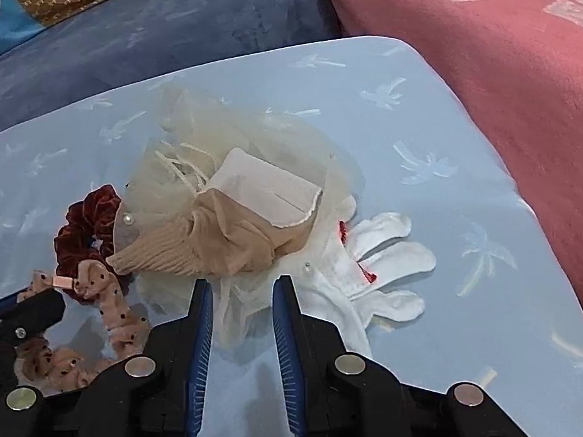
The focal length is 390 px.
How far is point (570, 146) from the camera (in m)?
0.262
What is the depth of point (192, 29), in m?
0.583
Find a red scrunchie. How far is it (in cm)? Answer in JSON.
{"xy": [82, 232], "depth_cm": 26.2}
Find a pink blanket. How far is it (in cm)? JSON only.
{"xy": [554, 78], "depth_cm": 25.3}
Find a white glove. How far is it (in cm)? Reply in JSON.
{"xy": [390, 267], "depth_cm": 20.7}
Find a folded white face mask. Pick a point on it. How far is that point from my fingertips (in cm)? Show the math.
Where the fingertips would meet: at (244, 306), depth ~ 12.9 cm
Folded white face mask: at (271, 188), depth ~ 20.6 cm
Ahead = object depth - fingertip depth = 20.6 - 12.9 = 7.7 cm
Right of the fingertips ~ 1.5 cm
Down from the fingertips ~ -4.2 cm
Total distance = sqrt(ahead**2 + right**2 + down**2) = sqrt(7.7**2 + 1.5**2 + (-4.2)**2) = 8.9 cm
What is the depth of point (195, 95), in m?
0.280
